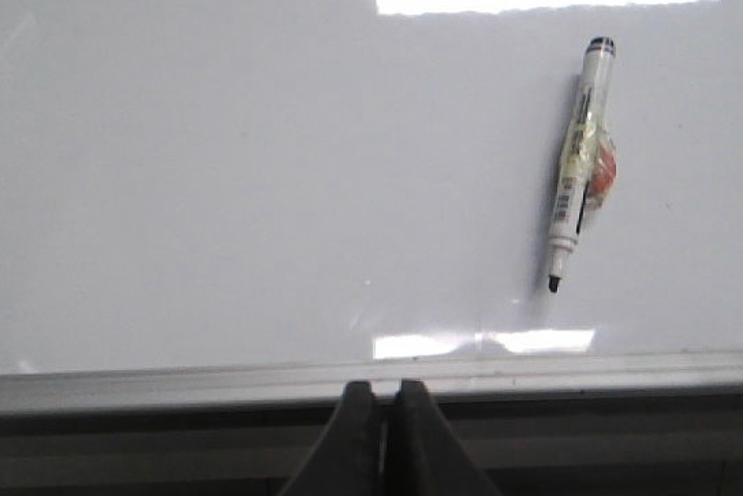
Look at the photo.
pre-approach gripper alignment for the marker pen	Right: 0.11 m, up: 0.00 m
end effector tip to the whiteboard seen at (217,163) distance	0.26 m
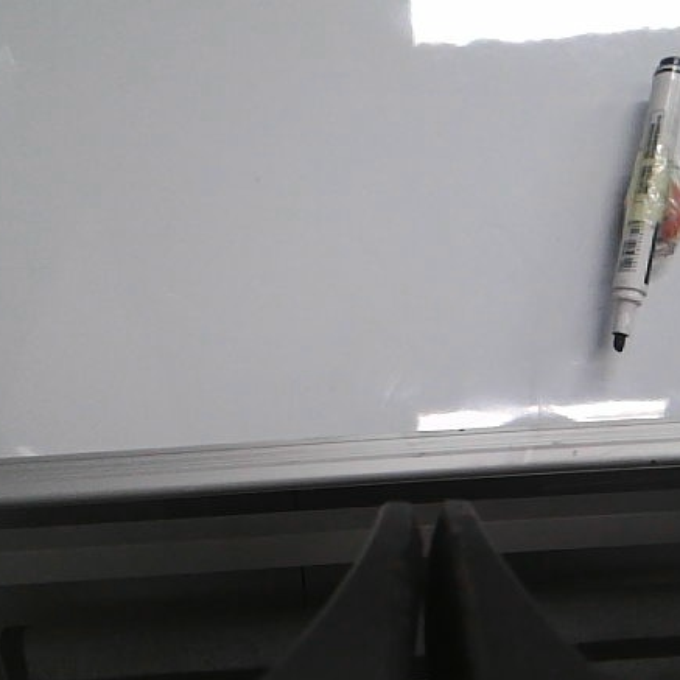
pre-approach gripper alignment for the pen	Right: 0.10 m, up: 0.01 m
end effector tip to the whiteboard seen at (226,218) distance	0.26 m
